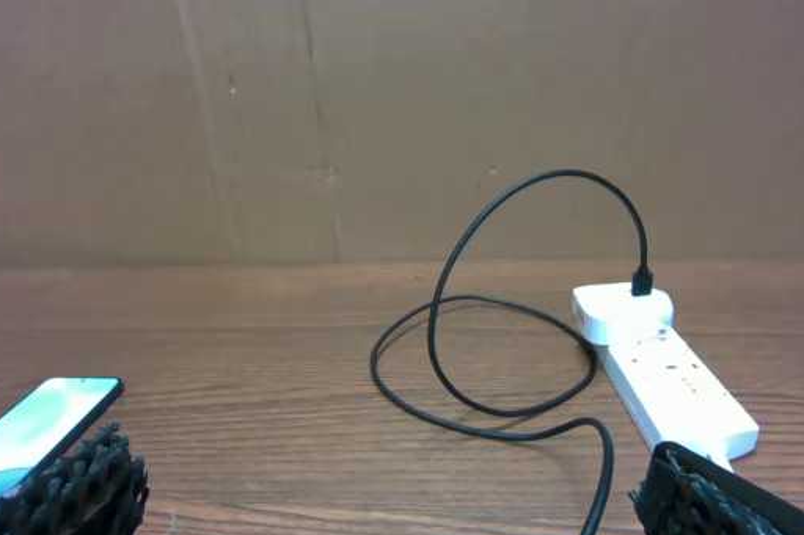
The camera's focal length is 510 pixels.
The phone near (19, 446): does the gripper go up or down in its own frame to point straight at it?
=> down
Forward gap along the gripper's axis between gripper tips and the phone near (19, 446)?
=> around 211 mm
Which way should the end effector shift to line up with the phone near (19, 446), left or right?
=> left
